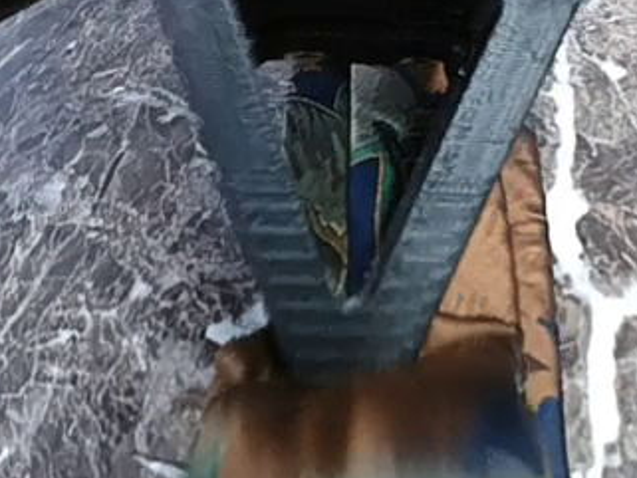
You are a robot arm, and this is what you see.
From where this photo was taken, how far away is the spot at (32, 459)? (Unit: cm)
13.1 centimetres.

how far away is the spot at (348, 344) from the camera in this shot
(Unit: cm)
9.1 centimetres.

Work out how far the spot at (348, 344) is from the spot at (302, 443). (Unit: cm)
1.7 centimetres.

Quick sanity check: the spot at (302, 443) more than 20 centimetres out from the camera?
Nope.

